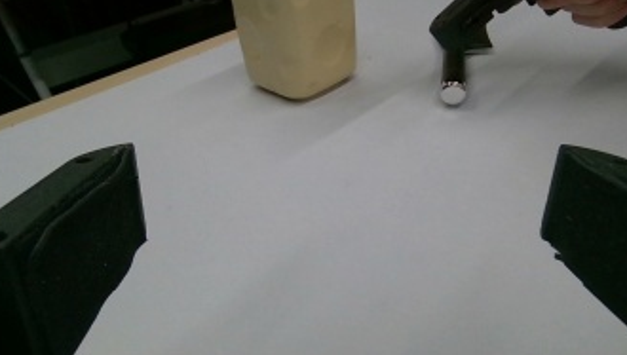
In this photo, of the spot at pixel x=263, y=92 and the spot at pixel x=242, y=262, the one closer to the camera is the spot at pixel x=242, y=262.
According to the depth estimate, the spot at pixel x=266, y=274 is 20.7 centimetres from the camera.
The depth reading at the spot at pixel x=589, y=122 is 28.5 centimetres.
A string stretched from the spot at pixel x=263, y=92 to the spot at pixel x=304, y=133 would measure 9.0 centimetres.
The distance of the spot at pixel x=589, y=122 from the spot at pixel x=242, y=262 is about 25.5 centimetres.
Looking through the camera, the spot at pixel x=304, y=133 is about 31.0 centimetres away.
